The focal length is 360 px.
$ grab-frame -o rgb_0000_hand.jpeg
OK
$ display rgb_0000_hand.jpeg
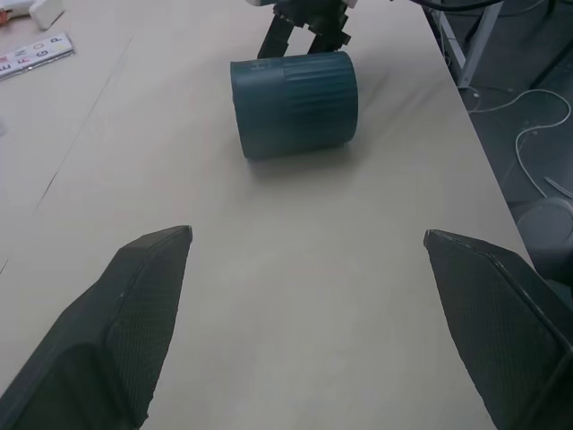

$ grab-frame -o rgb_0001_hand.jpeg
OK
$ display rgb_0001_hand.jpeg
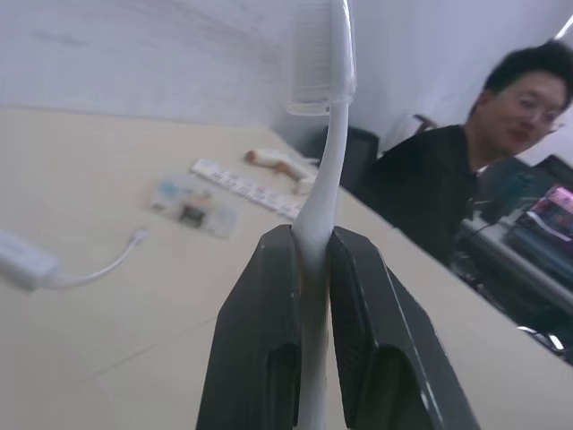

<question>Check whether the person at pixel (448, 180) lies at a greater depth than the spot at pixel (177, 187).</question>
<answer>Yes.</answer>
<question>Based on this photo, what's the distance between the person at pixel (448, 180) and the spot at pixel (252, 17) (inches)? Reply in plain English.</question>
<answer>That's roughly 24.2 inches.</answer>
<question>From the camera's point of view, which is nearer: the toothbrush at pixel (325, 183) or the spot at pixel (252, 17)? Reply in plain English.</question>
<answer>Should be the toothbrush at pixel (325, 183).</answer>
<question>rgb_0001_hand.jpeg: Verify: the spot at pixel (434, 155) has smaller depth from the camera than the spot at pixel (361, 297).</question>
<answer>No.</answer>
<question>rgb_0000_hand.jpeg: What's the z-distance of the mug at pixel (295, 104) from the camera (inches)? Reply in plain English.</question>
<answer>Its depth is about 10.4 inches.</answer>
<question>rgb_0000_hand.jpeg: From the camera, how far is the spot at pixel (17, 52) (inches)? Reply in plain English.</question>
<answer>20.4 inches, roughly.</answer>
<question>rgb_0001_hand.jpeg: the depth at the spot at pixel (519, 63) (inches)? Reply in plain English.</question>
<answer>Maybe 32.3 inches.</answer>
